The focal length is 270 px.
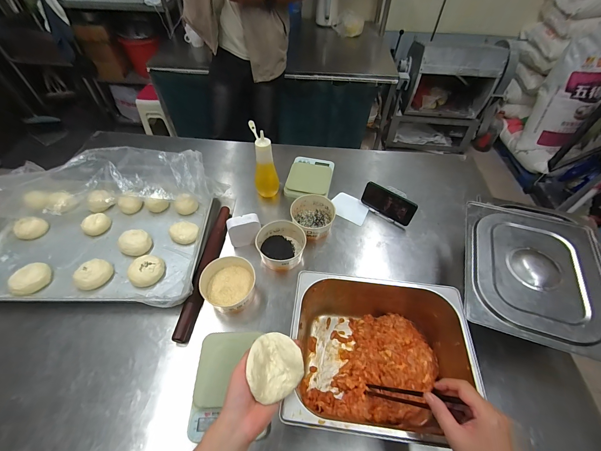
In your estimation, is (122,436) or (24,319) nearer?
(122,436)

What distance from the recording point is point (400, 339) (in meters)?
0.594

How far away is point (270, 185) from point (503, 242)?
0.643 m

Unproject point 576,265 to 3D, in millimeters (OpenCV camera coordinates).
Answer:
(598, 86, 594)

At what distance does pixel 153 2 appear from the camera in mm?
1963

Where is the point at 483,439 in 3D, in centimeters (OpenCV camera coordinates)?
(21.7, 25.4, 32.4)

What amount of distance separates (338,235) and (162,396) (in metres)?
0.579

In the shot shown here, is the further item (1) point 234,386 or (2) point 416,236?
(2) point 416,236

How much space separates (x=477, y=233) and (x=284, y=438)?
0.605 m

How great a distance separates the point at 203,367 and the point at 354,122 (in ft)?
5.731

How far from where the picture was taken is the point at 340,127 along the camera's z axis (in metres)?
1.894

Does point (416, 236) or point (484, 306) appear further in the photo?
point (416, 236)

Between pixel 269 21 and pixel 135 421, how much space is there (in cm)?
165.3

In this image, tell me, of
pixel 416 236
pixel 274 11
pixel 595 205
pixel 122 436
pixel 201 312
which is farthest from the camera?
pixel 595 205

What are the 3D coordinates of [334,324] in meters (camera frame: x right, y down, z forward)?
(0.081, 0.238, 0.659)

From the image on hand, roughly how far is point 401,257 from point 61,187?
1.026 meters

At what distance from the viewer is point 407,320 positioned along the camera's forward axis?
0.636 metres

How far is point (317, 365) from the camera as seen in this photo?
60.3cm

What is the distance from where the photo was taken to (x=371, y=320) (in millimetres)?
649

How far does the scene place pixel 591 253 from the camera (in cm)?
62.4

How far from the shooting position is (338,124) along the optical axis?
1.886 metres

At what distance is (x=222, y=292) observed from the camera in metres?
0.682

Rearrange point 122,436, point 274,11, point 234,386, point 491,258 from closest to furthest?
point 234,386, point 122,436, point 491,258, point 274,11
